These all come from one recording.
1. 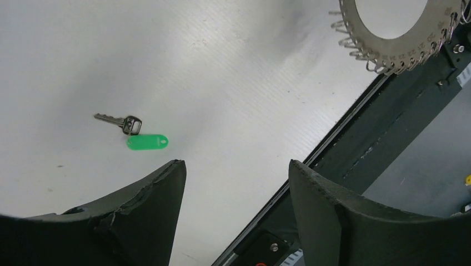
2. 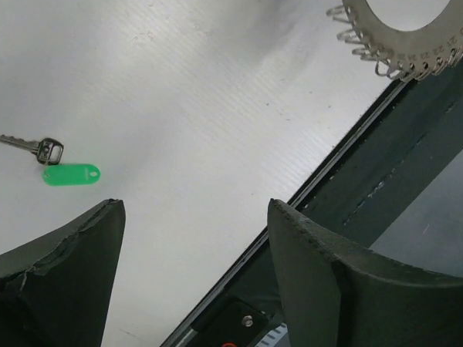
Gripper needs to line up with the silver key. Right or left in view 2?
Left.

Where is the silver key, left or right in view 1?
Left.

